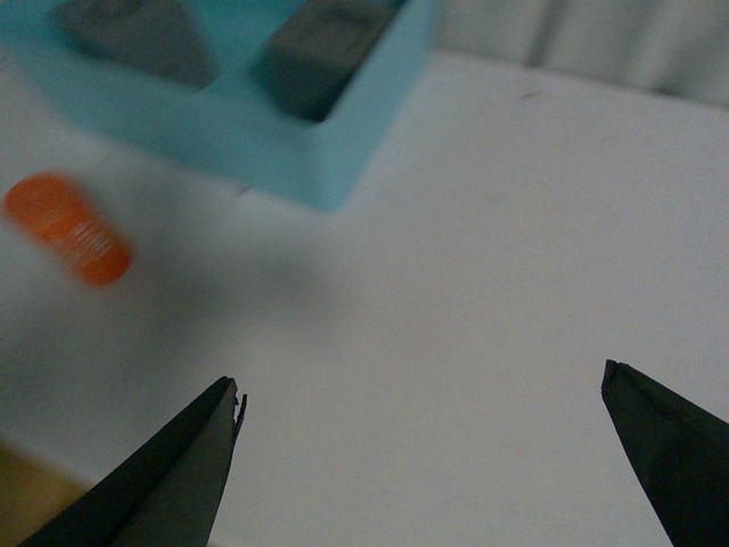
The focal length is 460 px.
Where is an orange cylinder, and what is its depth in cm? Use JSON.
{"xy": [47, 204], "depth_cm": 29.8}
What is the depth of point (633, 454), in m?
0.091
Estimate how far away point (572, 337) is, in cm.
33.4
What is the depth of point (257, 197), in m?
0.406
